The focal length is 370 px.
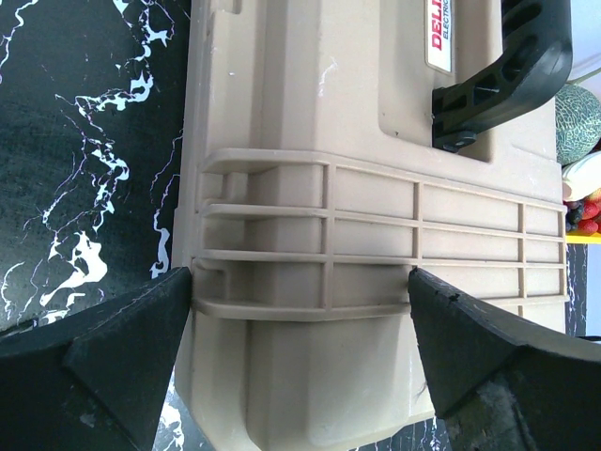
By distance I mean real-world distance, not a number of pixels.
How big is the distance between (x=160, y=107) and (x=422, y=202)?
253mm

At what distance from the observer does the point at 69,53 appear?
0.279 m

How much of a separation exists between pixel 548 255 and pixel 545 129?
7.6cm

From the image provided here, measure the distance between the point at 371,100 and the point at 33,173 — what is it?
253mm

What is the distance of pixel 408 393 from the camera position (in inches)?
5.78

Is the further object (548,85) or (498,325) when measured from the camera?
(548,85)

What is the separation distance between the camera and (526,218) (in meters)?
0.198

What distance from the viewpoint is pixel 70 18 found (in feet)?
0.921

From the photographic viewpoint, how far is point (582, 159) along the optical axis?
20.94 inches

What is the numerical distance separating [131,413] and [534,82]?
18.9cm

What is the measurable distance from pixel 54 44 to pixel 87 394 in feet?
0.979

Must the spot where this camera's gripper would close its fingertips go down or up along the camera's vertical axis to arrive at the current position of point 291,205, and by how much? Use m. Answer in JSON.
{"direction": "up", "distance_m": 0.027}

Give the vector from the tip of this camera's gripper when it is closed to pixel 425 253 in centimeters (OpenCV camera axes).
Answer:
(5.5, -0.9, 0.7)

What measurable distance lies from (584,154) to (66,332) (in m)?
0.649

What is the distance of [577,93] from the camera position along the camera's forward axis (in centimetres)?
50.3

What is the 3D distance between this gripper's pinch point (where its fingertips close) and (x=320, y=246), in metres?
0.026

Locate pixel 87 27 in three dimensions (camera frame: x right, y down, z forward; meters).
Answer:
(-0.170, -0.159, 0.287)

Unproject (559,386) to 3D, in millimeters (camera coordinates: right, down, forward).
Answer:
(43, 27, 61)

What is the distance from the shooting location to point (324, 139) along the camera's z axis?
0.130 meters

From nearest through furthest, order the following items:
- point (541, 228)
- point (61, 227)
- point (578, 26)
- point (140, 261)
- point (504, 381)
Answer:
point (504, 381) < point (541, 228) < point (61, 227) < point (140, 261) < point (578, 26)

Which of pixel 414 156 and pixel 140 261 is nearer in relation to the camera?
pixel 414 156

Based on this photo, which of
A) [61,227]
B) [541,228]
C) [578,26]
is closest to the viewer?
[541,228]

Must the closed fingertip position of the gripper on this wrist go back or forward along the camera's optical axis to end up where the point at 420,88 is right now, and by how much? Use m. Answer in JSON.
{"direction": "forward", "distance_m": 0.058}

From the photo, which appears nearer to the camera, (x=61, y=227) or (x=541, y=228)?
(x=541, y=228)

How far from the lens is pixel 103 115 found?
0.290 m

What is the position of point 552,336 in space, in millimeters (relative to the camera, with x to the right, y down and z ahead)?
(55, 23, 79)

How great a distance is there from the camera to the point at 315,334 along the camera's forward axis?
0.127 m
